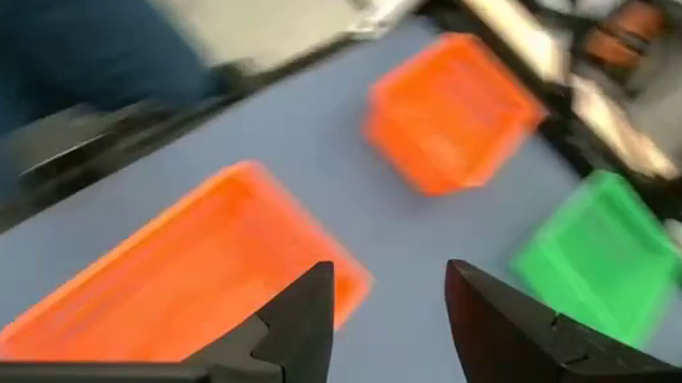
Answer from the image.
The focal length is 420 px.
Q1. In terms of distance to the camera, which is greater: the spot at pixel (567, 345) or the spot at pixel (20, 118)? Answer in a sentence.
A1. When the spot at pixel (567, 345) and the spot at pixel (20, 118) are compared by camera distance, the farther is the spot at pixel (20, 118).

Q2. 4 cm — is the spot at pixel (328, 313) closer than that to the camera?
A2. No.

Q3. Tell me which of the spot at pixel (214, 287) and the spot at pixel (412, 217) sits nearer to the lens. Answer in a sentence.
A3. Between the spot at pixel (214, 287) and the spot at pixel (412, 217), the one closer to the camera is the spot at pixel (214, 287).

Q4. What is the depth value of the spot at pixel (643, 305)? In cm, please. Answer in a sentence.
A4. In this image, the depth of the spot at pixel (643, 305) is roughly 34.3 cm.

Q5. From where this photo was taken, how far away is the spot at pixel (8, 225)? In cm, please. Answer in a sentence.
A5. From the look of it, the spot at pixel (8, 225) is 25.9 cm from the camera.

